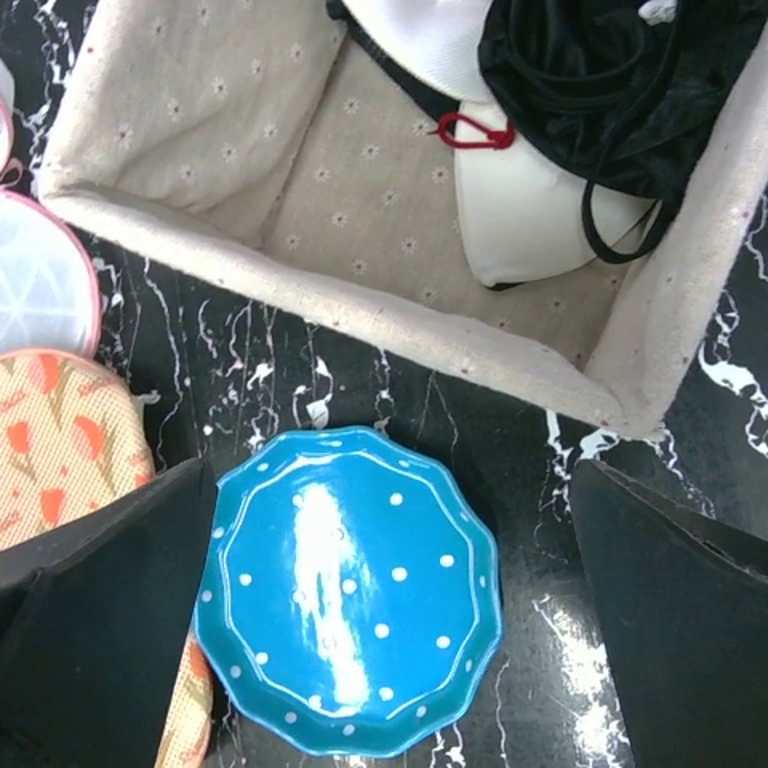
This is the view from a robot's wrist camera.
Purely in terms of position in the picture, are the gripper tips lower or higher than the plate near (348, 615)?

higher

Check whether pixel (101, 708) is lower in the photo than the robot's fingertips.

yes

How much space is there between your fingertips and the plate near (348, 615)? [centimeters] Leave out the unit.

26.5

